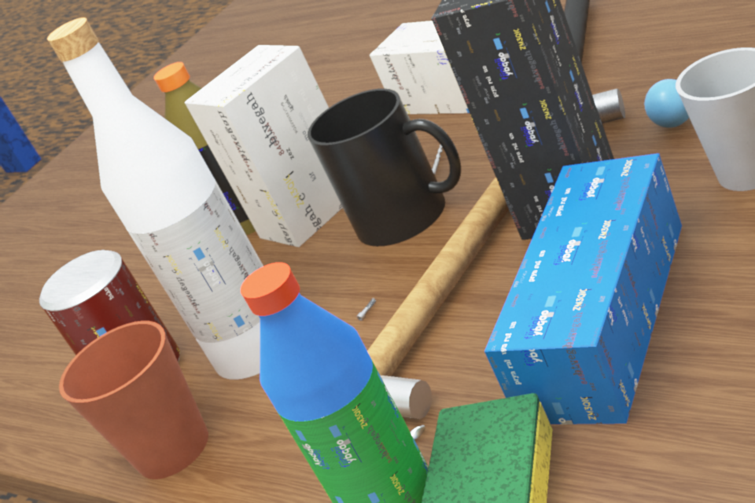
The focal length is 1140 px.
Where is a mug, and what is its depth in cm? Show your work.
Location: (382, 166)
Opposite edges: (357, 94), (425, 229)
Apparent span = √((425 - 357)² + (229 - 94)²) = 151 px
Physical span ≈ 13.4 cm
Depth = focal length × physical span / apparent span = 1140 × 13.4 / 151 = 101.2 cm
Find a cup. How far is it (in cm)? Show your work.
Location: (141, 406)
Opposite edges: (92, 342), (201, 451)
Apparent span = √((201 - 92)² + (451 - 342)²) = 154 px
Physical span ≈ 11.7 cm
Depth = focal length × physical span / apparent span = 1140 × 11.7 / 154 = 86.6 cm
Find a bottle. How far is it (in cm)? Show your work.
Location: (169, 207)
Opposite edges: (122, 222), (208, 169)
Apparent span = √((208 - 122)² + (222 - 169)²) = 101 px
Physical span ≈ 7.4 cm
Depth = focal length × physical span / apparent span = 1140 × 7.4 / 101 = 83.5 cm
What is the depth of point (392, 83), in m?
1.169
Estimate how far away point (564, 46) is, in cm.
84.9
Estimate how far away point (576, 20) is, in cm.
115.1
